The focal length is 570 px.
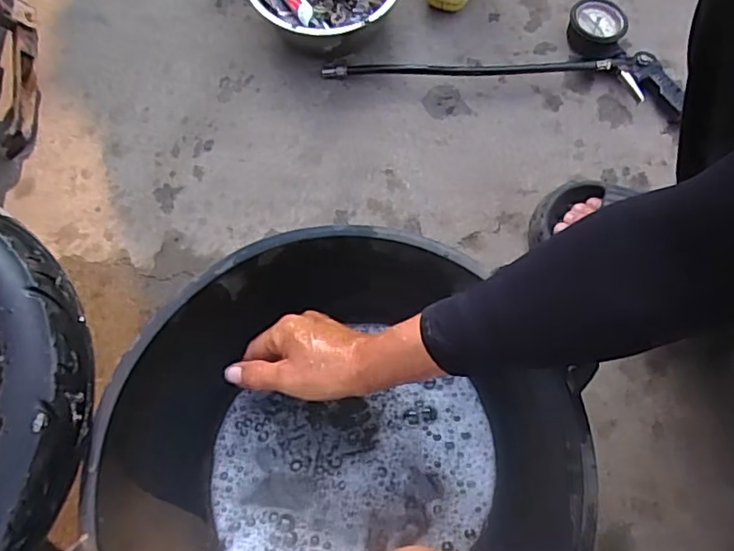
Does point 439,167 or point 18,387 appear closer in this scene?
point 18,387

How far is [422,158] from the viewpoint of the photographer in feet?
2.181

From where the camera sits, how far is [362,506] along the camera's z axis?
21.46 inches

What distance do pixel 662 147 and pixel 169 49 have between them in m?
0.619

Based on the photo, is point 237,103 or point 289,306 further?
point 237,103

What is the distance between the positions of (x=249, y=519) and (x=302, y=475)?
0.192ft

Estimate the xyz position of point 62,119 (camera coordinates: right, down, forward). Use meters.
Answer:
(-0.350, -0.183, 0.687)

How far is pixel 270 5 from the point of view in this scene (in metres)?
0.662

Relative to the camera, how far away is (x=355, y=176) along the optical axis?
25.98 inches

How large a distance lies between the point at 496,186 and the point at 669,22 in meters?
0.352

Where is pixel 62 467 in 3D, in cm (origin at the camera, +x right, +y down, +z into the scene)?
(-20.6, 12.9, 42.1)

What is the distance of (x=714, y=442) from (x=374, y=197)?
44.3cm

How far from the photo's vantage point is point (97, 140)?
677 millimetres

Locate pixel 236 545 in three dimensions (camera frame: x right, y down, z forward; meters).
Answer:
(-0.115, 0.240, 0.542)

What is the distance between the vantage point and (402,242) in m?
0.498

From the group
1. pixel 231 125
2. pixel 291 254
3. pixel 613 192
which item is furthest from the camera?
pixel 231 125

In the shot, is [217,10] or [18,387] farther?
[217,10]

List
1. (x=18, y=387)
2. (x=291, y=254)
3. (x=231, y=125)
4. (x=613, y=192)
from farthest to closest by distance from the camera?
1. (x=231, y=125)
2. (x=613, y=192)
3. (x=291, y=254)
4. (x=18, y=387)

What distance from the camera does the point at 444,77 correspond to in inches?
26.62

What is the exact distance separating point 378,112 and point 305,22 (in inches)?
5.19

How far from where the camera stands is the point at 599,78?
2.287 ft

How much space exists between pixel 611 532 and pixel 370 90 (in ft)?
1.785

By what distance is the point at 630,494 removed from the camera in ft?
1.843
